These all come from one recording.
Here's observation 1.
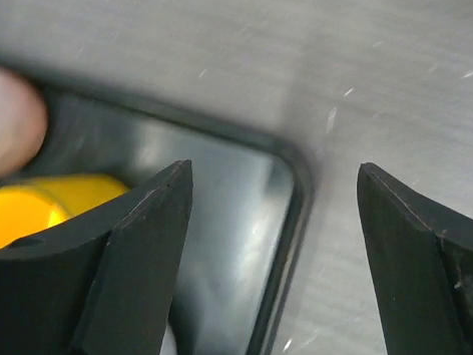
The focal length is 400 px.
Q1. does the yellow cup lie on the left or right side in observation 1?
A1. Left

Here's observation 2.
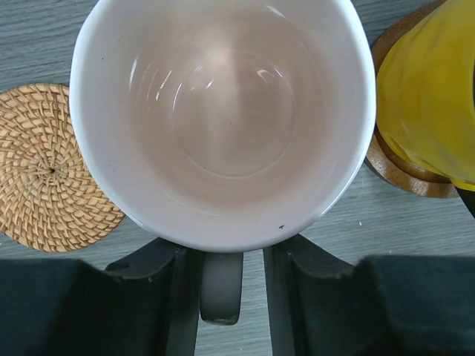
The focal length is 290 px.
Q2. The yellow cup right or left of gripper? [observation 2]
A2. Right

